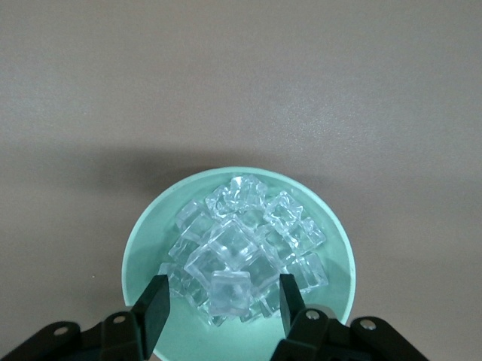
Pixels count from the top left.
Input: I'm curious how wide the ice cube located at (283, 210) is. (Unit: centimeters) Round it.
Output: ~2 cm
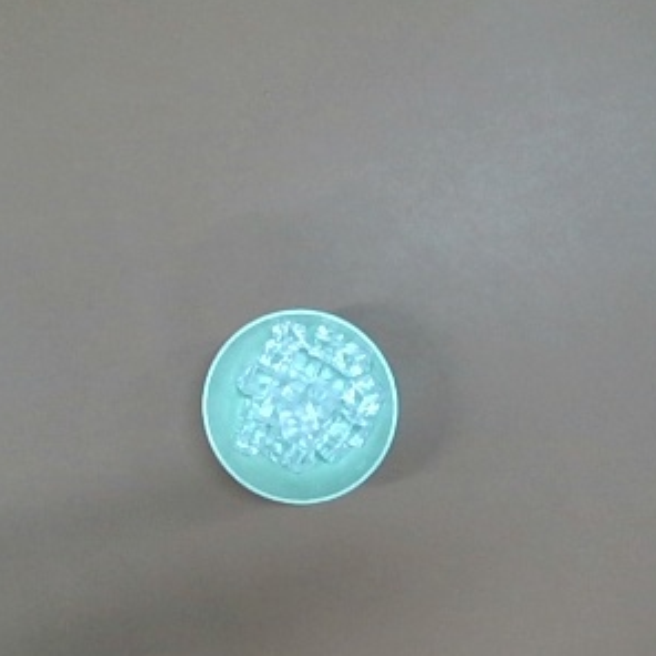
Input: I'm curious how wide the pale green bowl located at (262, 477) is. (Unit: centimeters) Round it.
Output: ~14 cm
